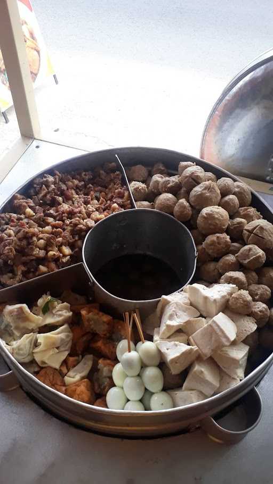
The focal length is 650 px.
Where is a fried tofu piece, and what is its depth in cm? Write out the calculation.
Pixel: (104, 376)
Opposite edges: (101, 394), (107, 359)
Size in the image = sqrt((107 - 101)**2 + (394 - 359)**2) = 36 px
Physical size ~ 4.5 cm
Depth = focal length * physical size / size in the image = 650 * 4.5 / 36 = 81.2 cm
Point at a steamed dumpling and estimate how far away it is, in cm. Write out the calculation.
Pixel: (53, 347)
Opposite edges: (39, 364), (69, 326)
Size in the image = sqrt((69 - 39)**2 + (364 - 326)**2) = 48 px
Physical size ~ 6.0 cm
Depth = focal length * physical size / size in the image = 650 * 6.0 / 48 = 81.2 cm
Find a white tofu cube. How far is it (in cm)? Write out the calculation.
Pixel: (210, 297)
Opposite edges: (190, 299), (237, 290)
Size in the image = sqrt((237 - 190)**2 + (299 - 290)**2) = 48 px
Physical size ~ 6.0 cm
Depth = focal length * physical size / size in the image = 650 * 6.0 / 48 = 81.2 cm
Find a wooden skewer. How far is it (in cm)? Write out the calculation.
Pixel: (128, 331)
Opposite edges: (126, 311), (129, 352)
Size in the image = sqrt((129 - 126)**2 + (352 - 311)**2) = 41 px
Physical size ~ 5.2 cm
Depth = focal length * physical size / size in the image = 650 * 5.2 / 41 = 82.4 cm
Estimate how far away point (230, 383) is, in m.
0.768
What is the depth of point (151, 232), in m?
0.974
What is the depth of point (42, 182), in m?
0.966
